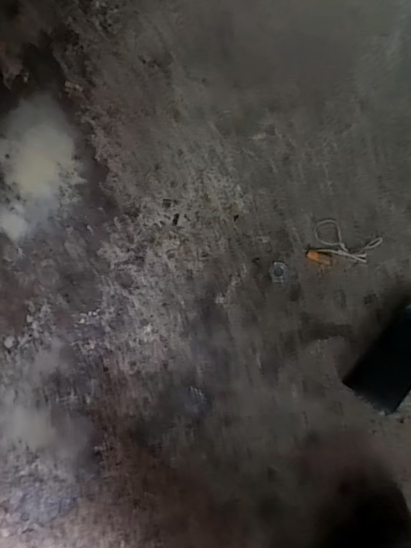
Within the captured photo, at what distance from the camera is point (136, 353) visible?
547 mm

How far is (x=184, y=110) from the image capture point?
52.6 centimetres

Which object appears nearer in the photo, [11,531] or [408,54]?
[408,54]

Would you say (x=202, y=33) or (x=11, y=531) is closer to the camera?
(x=202, y=33)

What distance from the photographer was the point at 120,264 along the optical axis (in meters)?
0.54

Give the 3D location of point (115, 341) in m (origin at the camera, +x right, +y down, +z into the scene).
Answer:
(-0.116, 0.087, 0.548)

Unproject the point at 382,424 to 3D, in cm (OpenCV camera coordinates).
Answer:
(22.2, 18.9, 53.4)

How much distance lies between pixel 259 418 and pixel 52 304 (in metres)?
0.30

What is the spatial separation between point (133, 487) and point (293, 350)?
0.914ft

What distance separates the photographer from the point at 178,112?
1.727ft

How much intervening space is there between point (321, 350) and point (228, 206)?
21.4 cm

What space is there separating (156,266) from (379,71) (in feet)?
1.17

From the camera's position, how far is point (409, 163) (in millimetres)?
507

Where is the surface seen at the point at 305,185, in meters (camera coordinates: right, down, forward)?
(0.123, -0.108, 0.521)

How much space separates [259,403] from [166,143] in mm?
348

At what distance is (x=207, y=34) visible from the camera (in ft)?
1.70

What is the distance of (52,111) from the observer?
0.54 m

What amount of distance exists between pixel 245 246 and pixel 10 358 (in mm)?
342

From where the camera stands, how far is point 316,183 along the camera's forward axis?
52.0 cm

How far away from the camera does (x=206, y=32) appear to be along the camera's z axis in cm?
51.9
